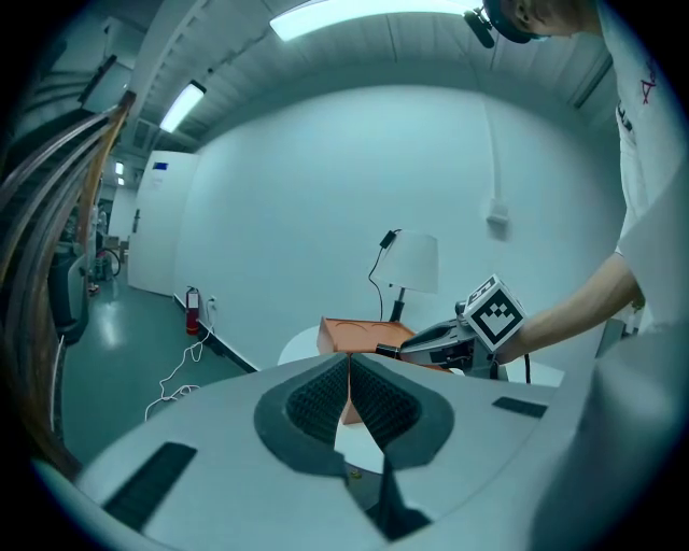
**Question:** If I'm looking through this camera, how far away is the point at x=426, y=169, in mm? Digits only.
**Answer:** 645

**Question:** What's the distance to the box at pixel x=349, y=334 from the camera position, in mm? Digits only.
**Answer:** 367

**Question:** The point at x=373, y=155 farther than the point at x=374, y=324 by, in mm? Digits only.
**Answer:** 276

**Question:** So which is further, the point at x=313, y=375 or the point at x=324, y=344?
**Answer:** point at x=324, y=344

**Question:** What distance is the point at x=343, y=375 from the camera at, in mm? Digits only.
**Answer:** 97

**Question:** From this vantage point, how far off is the point at x=299, y=137, in mm? Digits only.
**Answer:** 898

